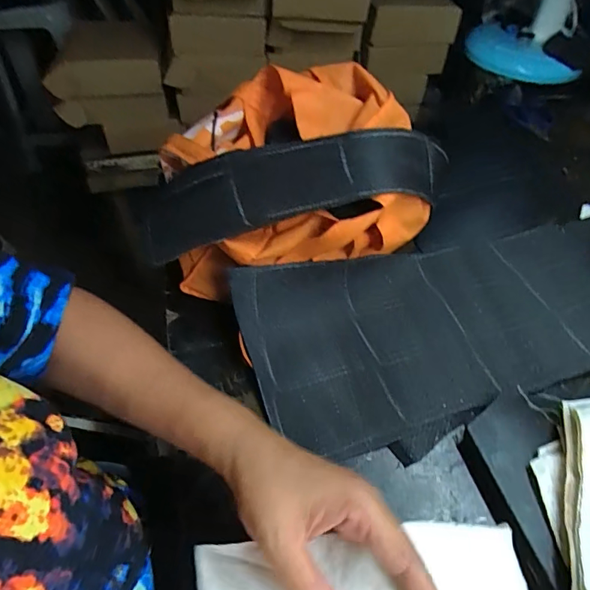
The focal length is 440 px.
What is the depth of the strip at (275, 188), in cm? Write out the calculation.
Edges: (141, 221), (442, 149)
Physical span ≈ 30.7 cm
Span in the image = √((442 - 141)² + (221 - 149)²) = 309 px
Depth = focal length × physical span / span in the image = 440 × 30.7 / 309 = 43.7 cm
